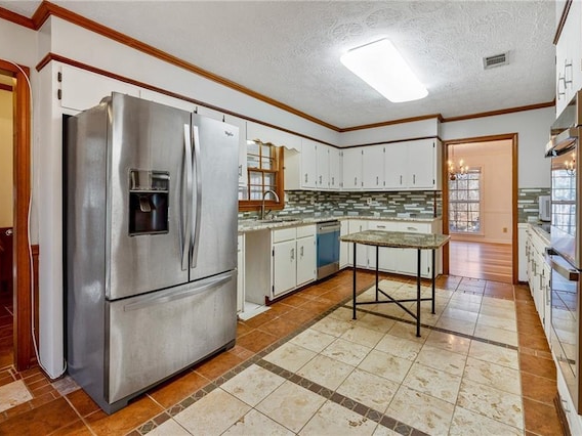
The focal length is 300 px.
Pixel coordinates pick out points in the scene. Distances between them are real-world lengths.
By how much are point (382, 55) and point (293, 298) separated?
2.74m

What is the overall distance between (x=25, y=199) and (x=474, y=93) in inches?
177

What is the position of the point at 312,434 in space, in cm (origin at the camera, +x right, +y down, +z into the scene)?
(11, 113, 154)

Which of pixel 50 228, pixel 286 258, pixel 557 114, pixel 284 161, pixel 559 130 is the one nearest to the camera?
pixel 559 130

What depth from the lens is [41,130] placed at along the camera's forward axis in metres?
2.14

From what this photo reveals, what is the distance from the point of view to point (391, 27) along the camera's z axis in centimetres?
213

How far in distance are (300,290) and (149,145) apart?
8.86 feet

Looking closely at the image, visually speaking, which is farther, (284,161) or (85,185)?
(284,161)

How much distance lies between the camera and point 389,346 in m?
2.42

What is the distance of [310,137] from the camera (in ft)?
15.3

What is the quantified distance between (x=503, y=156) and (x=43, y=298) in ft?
32.8

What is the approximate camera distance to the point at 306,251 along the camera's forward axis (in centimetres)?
397

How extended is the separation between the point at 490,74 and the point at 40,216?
4147mm

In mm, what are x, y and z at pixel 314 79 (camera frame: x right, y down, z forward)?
(250, -1468, 3121)

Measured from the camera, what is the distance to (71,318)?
206 cm

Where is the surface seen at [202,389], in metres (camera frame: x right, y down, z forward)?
(-0.57, 1.11, 1.95)

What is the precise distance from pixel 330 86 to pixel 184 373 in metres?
3.09

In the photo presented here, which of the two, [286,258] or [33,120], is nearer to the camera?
[33,120]

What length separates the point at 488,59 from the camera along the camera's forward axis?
2616mm

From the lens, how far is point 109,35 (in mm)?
2281

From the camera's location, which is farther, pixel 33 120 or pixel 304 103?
pixel 304 103

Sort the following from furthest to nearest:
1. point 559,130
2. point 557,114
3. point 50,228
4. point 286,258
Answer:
point 286,258 > point 50,228 > point 557,114 > point 559,130

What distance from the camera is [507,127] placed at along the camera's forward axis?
4.09 meters
